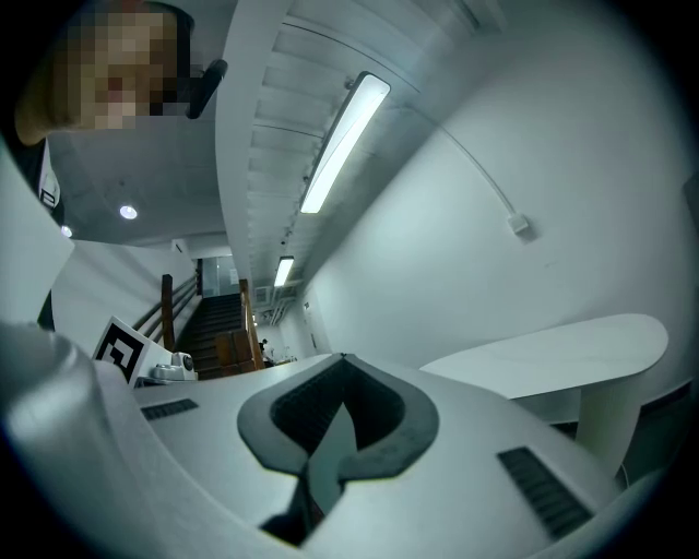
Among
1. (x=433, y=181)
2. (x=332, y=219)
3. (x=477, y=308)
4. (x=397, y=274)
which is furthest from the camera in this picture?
(x=332, y=219)

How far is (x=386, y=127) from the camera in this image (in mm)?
1142

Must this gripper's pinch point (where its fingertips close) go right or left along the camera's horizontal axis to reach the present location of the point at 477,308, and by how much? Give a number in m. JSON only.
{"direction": "right", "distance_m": 0.799}

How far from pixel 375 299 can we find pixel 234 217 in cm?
159.9

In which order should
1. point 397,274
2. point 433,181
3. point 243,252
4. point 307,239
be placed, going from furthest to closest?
point 307,239 > point 243,252 > point 397,274 > point 433,181

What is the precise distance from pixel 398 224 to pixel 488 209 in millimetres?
695

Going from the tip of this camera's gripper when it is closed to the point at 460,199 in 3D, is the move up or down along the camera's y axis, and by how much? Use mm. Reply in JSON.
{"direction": "up", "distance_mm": 535}

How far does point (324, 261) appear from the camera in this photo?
2.55m

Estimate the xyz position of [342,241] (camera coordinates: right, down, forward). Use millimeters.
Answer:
(-92, -441, 2058)

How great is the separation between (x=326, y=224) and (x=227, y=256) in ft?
18.45

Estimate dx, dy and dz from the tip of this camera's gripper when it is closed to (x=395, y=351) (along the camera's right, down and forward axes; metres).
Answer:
(0.462, 0.681, 1.408)

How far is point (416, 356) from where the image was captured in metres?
1.31

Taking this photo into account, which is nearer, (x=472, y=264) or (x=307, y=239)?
(x=472, y=264)

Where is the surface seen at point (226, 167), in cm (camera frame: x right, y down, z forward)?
(-84.1, -74.6, 85.1)

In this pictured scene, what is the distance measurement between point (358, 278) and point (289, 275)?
218.6 centimetres

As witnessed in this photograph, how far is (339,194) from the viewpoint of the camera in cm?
182.1

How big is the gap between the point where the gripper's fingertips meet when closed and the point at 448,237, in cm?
113.5

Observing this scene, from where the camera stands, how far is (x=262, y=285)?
3.50 meters

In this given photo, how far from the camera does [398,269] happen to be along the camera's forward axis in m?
1.38

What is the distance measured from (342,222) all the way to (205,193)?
3.71 metres

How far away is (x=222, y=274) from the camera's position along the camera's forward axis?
5.42 meters

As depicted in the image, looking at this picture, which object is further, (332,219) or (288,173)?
(332,219)

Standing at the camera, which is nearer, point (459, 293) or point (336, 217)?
point (459, 293)

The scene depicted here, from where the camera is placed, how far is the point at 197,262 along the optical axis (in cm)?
384.5

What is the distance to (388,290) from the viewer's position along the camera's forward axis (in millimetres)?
1515

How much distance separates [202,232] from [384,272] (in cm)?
564.8

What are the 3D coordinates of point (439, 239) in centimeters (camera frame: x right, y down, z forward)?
(61.4, -25.3, 103.3)
